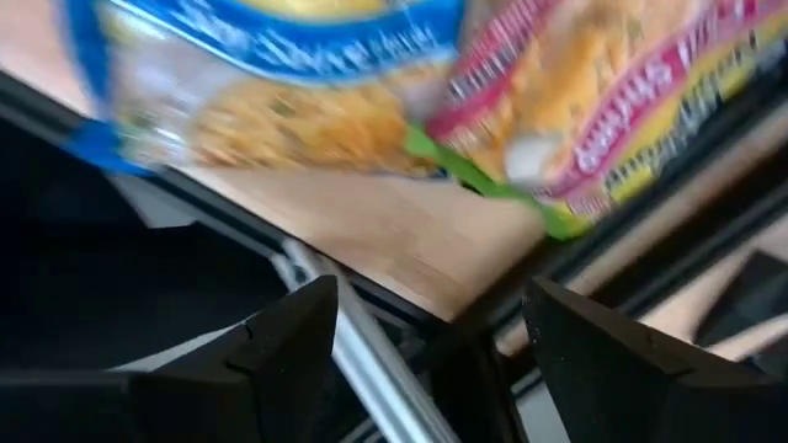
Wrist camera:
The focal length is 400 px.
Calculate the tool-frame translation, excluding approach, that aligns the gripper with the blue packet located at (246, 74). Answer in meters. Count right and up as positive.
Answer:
[-0.056, 0.056]
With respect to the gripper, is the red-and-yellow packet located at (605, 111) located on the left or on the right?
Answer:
right
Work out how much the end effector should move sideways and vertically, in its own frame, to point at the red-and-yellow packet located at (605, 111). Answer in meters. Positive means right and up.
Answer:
[0.064, 0.044]
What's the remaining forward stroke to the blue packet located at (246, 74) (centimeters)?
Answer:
3.7
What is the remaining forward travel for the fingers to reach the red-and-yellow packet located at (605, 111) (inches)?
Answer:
1.9
